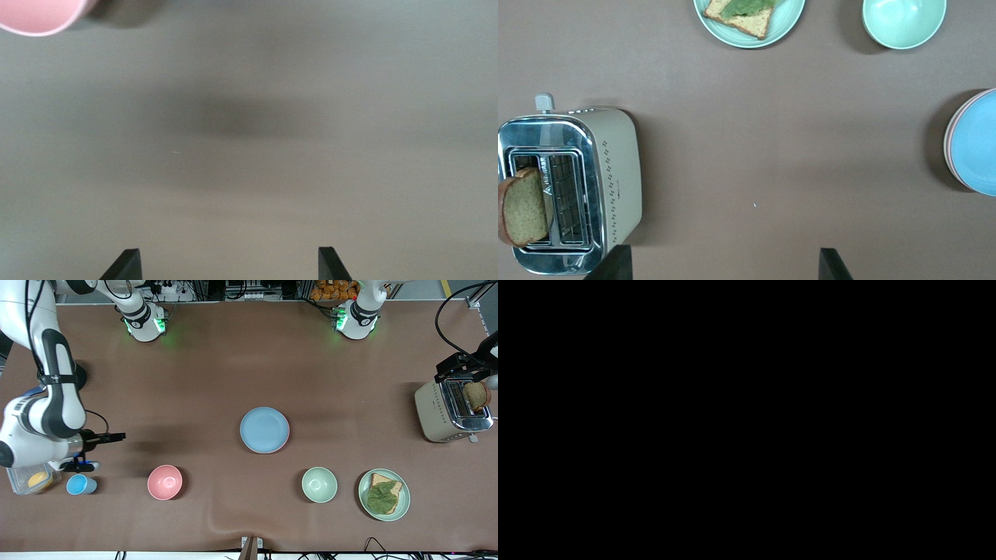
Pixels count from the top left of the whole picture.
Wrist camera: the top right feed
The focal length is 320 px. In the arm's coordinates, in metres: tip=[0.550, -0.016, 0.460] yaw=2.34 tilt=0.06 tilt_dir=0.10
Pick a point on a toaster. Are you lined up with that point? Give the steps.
Toaster: pixel (568, 191)
Going straight down, the gripper lands at: (750, 143)
Offset right in the picture ≈ -0.282 m
Offset up in the picture ≈ -0.050 m
Picture right, in the arm's axes = (cos(yaw), sin(yaw)) = (cos(2.34), sin(2.34)) = (-0.696, 0.718)
Picture up, in the arm's axes = (-sin(yaw), cos(yaw)) = (-0.718, -0.696)
Move = offset right × picture right + offset up × picture up = -0.282 × (-0.696, 0.718) + (-0.050) × (-0.718, -0.696) = (0.232, -0.168) m
Target = tip + move = (0.550, -0.016) + (0.232, -0.168) = (0.782, -0.184) m
Length of the move = √(0.232² + (-0.168)²) = 0.286 m
Lined up (within 0.02 m)? 0.286 ≥ 0.02, so no
